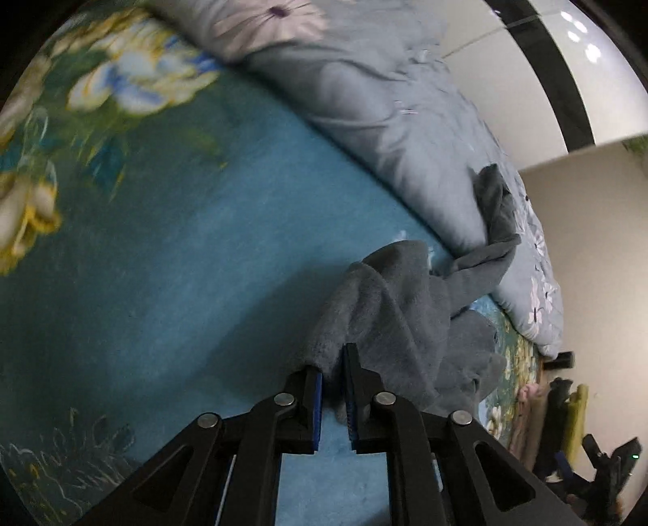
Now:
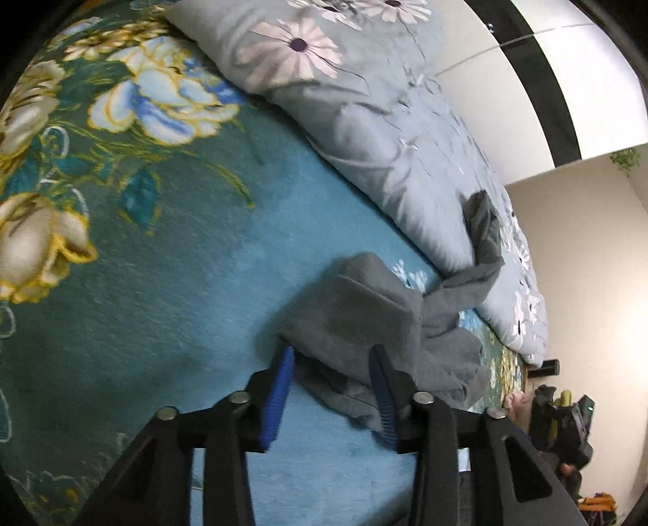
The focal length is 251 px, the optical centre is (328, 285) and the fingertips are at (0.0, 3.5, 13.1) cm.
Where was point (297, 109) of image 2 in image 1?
[277, 71]
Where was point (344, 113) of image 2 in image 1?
[329, 71]
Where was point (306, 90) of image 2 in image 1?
[285, 50]
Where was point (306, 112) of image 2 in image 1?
[287, 73]
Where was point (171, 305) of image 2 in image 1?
[126, 270]
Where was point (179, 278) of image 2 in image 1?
[136, 241]
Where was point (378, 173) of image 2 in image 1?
[371, 132]
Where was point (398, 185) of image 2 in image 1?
[395, 146]
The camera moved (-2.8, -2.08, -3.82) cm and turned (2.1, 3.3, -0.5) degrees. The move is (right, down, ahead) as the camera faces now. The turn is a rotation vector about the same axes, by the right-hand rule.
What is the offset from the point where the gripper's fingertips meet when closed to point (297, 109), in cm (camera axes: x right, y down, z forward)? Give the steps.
Match in image 1: (277, 71)
Lens distortion: too large to triangulate
Depth ≈ 23.5 cm
Right of the camera ≈ -3.6 cm
Down from the camera ≈ -20.3 cm
From the fingertips = (right, down, depth) − fingertips = (-3.6, -20.3, 23.5) − (0.0, 3.5, 13.1) = (-3.6, -23.8, 10.4) cm
Between the fingers? no
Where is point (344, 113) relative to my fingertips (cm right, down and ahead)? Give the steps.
Match in image 1: (329, 71)
Lens distortion: too large to triangulate
Depth ≈ 23.4 cm
Right of the camera ≈ 1.9 cm
Down from the camera ≈ -19.4 cm
From the fingertips = (right, down, depth) − fingertips = (1.9, -19.4, 23.4) − (0.0, 3.5, 13.1) = (1.9, -22.9, 10.3) cm
Between the fingers? no
